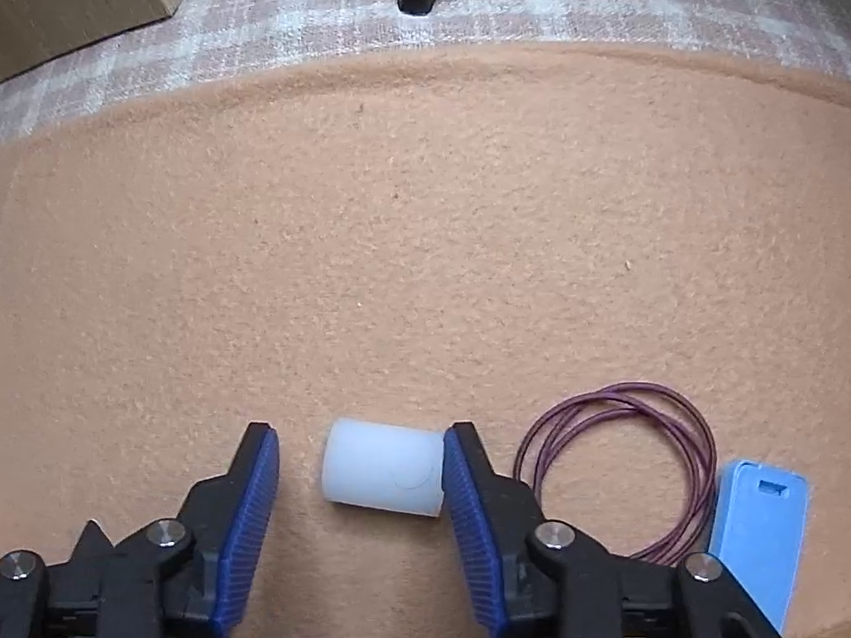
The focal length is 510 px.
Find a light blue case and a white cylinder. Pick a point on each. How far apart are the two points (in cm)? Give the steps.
Light blue case: at (762, 502), depth ≈ 9.0 cm
White cylinder: at (376, 464), depth ≈ 11.9 cm
Gap in the image plane ≈ 9.7 cm
Depth gap = 11.9 - 9.0 = 2.9 cm
Straight-line distance = sqrt(gap in the image plane^2 + depth gap^2) = sqrt(9.7^2 + 2.9^2) = 10.1 cm
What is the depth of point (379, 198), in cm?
14.6
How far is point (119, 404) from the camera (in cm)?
15.2
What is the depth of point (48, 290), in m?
0.173
